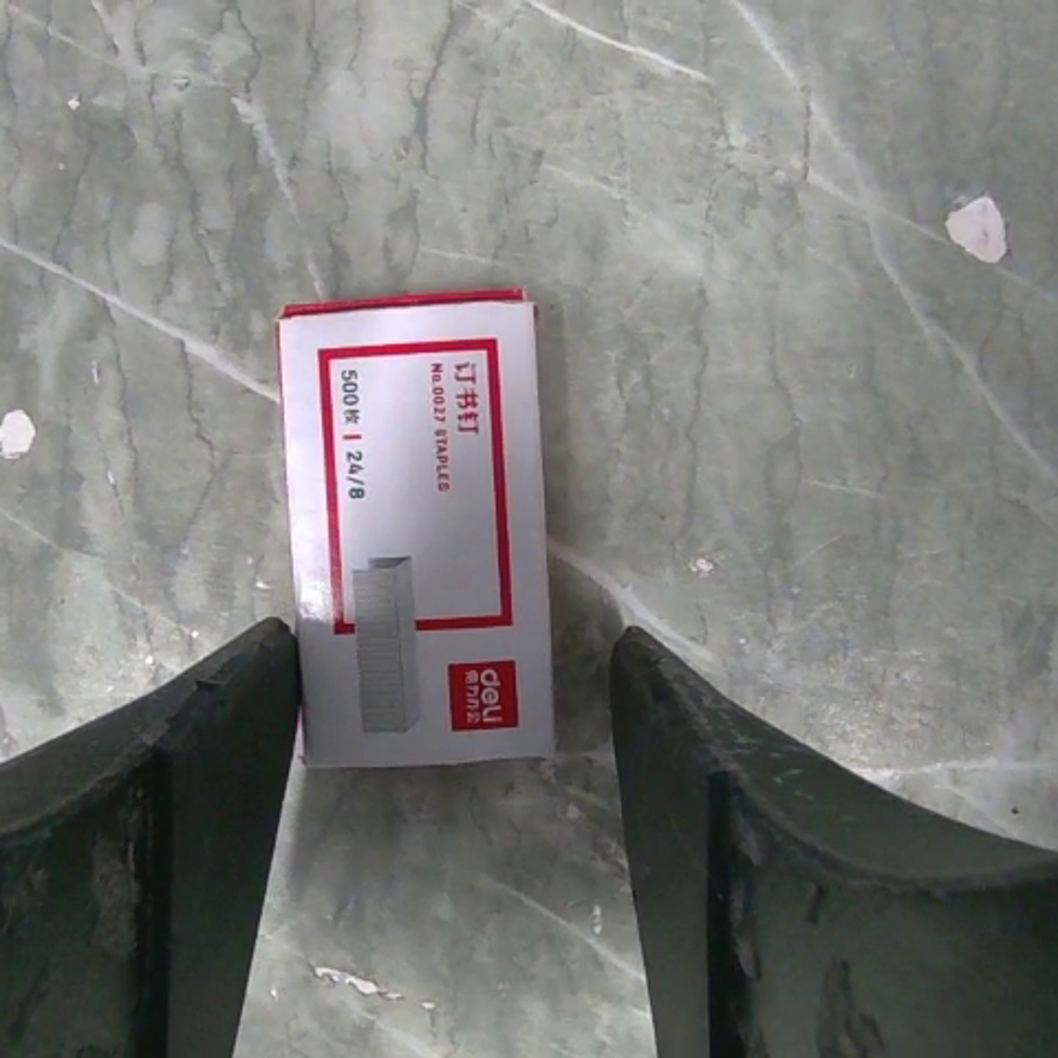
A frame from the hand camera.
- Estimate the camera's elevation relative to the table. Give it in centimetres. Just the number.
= 15.4
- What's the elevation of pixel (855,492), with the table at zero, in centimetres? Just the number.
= 0.0
